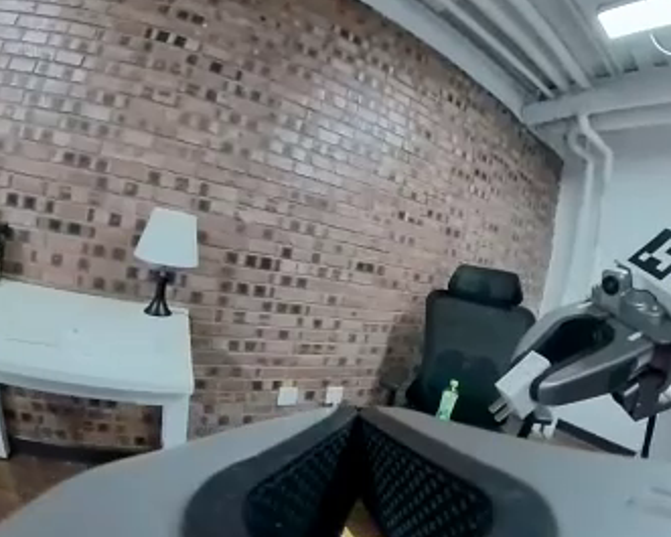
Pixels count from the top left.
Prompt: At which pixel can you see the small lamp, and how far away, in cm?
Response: (x=165, y=244), 88 cm

